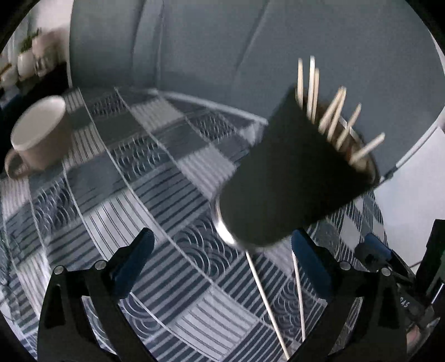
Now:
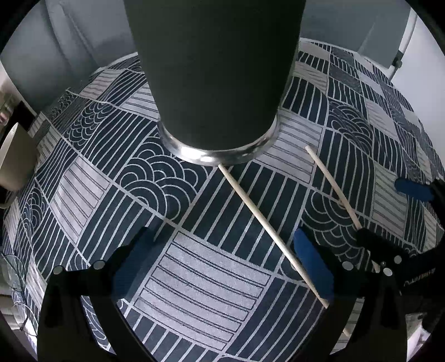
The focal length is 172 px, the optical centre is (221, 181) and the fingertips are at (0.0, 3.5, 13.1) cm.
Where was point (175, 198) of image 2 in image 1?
[216, 266]
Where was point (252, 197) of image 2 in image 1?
[259, 276]
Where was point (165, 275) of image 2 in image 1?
[199, 311]
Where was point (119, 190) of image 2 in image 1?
[174, 246]
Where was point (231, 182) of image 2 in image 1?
[250, 264]
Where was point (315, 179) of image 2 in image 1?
[293, 273]
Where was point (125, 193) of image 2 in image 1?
[178, 250]
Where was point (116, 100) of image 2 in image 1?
[174, 151]
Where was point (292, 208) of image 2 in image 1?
[277, 286]
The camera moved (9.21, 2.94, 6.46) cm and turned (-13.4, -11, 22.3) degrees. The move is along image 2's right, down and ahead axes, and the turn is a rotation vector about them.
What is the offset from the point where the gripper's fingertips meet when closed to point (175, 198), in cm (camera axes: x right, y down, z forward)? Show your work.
Same point in image 1: (216, 266)
Lens distortion: small
With the camera's turn undone = (216, 266) rotated by (13.4, 11, -22.3) degrees = (271, 213)
Shift in x = 271 - 175 = 96 px
Pixels from centre = 271 - 221 = 50 px
Depth = (focal length * move right - pixels from centre * move ahead) / shift = (172 * 9.21 - 50 * 6.46) / 96 = (1584.12 - 323) / 96 = 1261.12 / 96 = 13.1 cm
Right of the camera = (x - centre x) * depth / focal length = (175 - 221) * 13.1 / 172 = -3.5 cm
Down from the camera = (y - centre y) * depth / focal length = (198 - 181) * 13.1 / 172 = 1.3 cm
From the fingertips = (right, down, depth) - fingertips = (-3.5, 1.3, 13.1) - (0.0, 3.5, 13.1) = (-3.5, -2.2, 0.0) cm
Would the fingertips close on that exact spot? no
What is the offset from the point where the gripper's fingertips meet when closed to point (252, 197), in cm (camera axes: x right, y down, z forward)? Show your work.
Same point in image 1: (259, 276)
Lens distortion: too large to triangulate
Estimated depth ~ 12.5 cm
Right of the camera = (x - centre x) * depth / focal length = (252 - 221) * 12.5 / 172 = 2.3 cm
Down from the camera = (y - centre y) * depth / focal length = (197 - 181) * 12.5 / 172 = 1.2 cm
From the fingertips = (right, down, depth) - fingertips = (2.3, 1.2, 12.5) - (0.0, 3.5, 13.1) = (2.3, -2.3, -0.6) cm
Would the fingertips close on that exact spot? no
